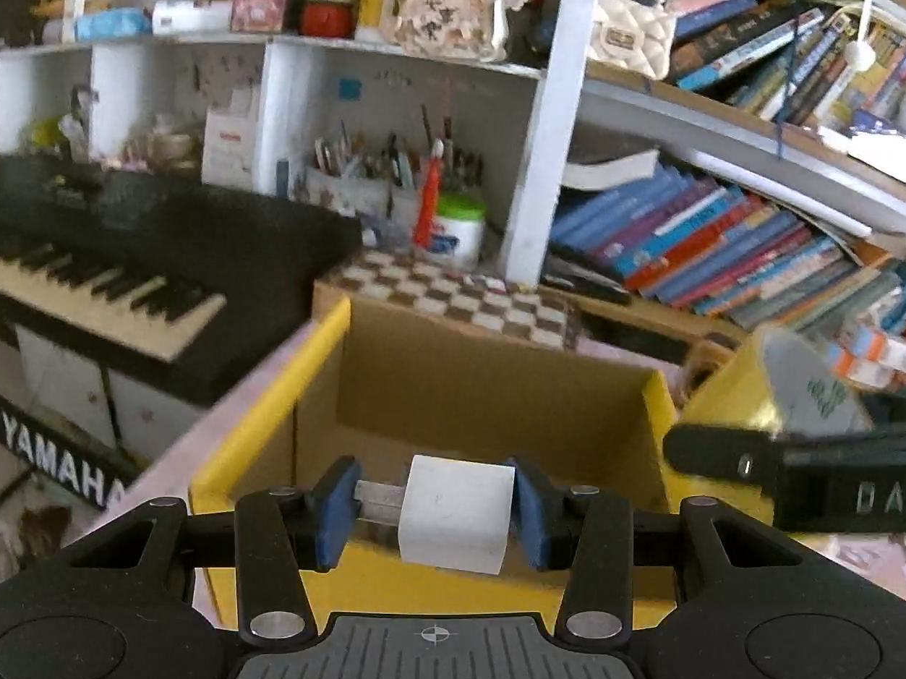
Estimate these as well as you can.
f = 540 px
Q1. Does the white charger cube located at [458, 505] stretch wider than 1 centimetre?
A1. Yes

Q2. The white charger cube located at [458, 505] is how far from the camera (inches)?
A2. Approx. 4.8 inches

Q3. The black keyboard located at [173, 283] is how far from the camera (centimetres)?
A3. Approx. 55.4 centimetres

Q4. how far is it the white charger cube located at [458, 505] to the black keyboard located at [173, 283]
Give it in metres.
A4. Approx. 0.537 metres

